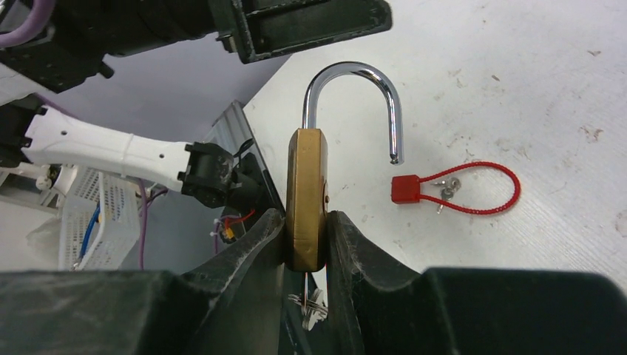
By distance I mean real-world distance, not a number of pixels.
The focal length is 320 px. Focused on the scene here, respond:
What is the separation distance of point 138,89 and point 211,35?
0.627 feet

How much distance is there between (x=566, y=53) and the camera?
35.2cm

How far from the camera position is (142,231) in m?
0.801

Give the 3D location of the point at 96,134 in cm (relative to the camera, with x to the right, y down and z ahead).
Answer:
(-29.3, -5.8, 43.3)

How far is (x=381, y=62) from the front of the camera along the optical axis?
1.715 ft

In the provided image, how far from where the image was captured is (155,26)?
213mm

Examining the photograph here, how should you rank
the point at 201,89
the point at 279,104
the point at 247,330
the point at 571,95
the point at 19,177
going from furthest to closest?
the point at 19,177, the point at 201,89, the point at 279,104, the point at 571,95, the point at 247,330

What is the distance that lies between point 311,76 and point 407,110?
0.238m

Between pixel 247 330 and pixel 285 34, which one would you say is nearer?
pixel 247 330

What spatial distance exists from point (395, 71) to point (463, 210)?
0.829 feet

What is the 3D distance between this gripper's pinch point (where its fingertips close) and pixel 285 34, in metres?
0.106

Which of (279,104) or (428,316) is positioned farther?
(279,104)

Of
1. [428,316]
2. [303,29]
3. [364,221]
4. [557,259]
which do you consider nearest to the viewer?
[428,316]

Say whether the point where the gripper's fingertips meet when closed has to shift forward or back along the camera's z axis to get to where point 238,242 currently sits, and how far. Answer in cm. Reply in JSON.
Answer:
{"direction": "back", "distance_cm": 4.8}

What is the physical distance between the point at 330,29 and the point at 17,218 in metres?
3.014

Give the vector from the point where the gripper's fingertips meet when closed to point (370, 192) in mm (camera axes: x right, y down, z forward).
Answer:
(84, 3, 296)

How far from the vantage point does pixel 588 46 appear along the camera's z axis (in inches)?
13.45

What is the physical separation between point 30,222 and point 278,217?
3001 millimetres

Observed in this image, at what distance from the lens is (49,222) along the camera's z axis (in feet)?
7.559

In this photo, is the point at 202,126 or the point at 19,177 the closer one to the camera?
the point at 202,126

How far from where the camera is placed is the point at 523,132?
350 millimetres

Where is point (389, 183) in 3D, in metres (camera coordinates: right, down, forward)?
(0.105, 0.008, 0.432)

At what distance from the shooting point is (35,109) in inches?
16.09

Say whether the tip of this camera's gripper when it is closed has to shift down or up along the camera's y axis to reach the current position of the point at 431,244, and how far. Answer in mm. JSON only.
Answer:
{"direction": "down", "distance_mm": 59}

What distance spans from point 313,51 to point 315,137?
586mm

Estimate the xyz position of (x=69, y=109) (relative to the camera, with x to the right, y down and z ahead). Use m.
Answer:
(-0.484, -0.136, 0.636)

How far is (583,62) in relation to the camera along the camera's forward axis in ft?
1.111
